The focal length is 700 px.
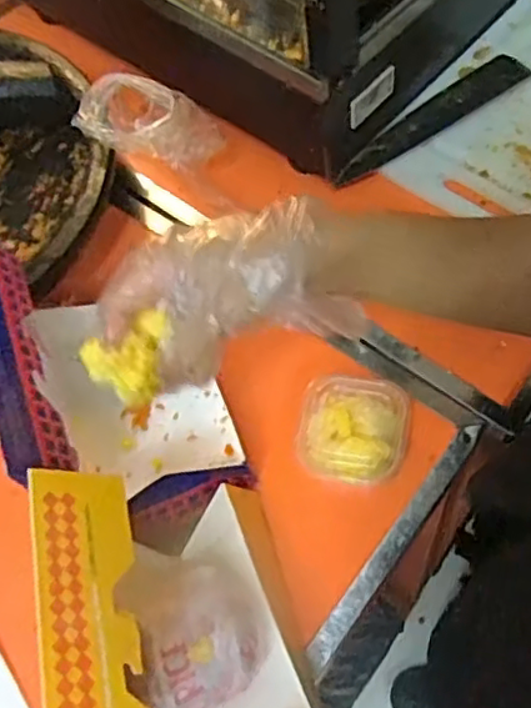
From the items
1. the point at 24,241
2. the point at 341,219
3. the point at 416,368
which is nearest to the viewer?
the point at 341,219

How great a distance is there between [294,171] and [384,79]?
11.6cm

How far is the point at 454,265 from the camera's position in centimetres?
40.1

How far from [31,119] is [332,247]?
37.9cm

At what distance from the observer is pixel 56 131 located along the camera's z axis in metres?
0.638

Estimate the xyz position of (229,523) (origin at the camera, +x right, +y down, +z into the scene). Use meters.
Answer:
(-0.019, 0.110, 0.473)

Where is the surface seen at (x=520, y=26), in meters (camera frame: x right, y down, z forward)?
(0.263, -0.337, 0.678)

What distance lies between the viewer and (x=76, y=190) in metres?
0.604

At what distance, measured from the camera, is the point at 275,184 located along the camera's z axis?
2.107ft

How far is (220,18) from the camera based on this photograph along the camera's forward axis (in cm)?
57.2

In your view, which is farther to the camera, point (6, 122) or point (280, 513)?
point (6, 122)

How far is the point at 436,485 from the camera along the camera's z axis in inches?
19.73

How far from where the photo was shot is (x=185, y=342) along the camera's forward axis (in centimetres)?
38.2

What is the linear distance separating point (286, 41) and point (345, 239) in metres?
0.242

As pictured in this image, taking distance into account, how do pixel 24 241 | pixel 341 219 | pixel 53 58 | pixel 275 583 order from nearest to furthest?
1. pixel 341 219
2. pixel 275 583
3. pixel 24 241
4. pixel 53 58

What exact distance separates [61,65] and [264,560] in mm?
476

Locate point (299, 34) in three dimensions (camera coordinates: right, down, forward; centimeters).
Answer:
(2.9, -24.1, 52.9)

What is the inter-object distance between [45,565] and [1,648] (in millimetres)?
176

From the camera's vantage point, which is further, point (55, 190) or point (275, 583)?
point (55, 190)

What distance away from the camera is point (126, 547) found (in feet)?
1.286

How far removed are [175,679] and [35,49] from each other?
54.7 cm

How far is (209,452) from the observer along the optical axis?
0.543m

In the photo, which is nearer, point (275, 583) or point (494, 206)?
point (275, 583)
